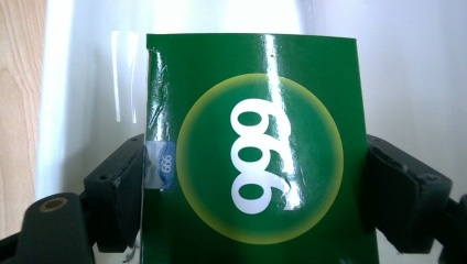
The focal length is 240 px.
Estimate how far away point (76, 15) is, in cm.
20.4
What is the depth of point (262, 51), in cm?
8.7
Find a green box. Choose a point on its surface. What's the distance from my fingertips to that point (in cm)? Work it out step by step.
Where the fingertips would meet: at (251, 145), depth ~ 11.2 cm
Green box: at (257, 140), depth ~ 8.3 cm
Forward = object depth - fingertip depth = 8.3 - 11.2 = -2.9 cm
Right of the fingertips ~ -0.1 cm
Down from the fingertips ~ -0.4 cm
Total distance = sqrt(forward**2 + right**2 + down**2) = sqrt((-2.9)**2 + (-0.1)**2 + (-0.4)**2) = 2.9 cm
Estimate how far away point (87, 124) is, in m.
0.197
